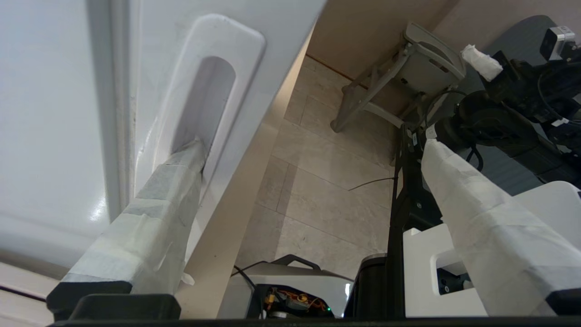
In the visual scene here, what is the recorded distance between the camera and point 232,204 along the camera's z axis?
16.35 inches

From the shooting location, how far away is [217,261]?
1.202 feet

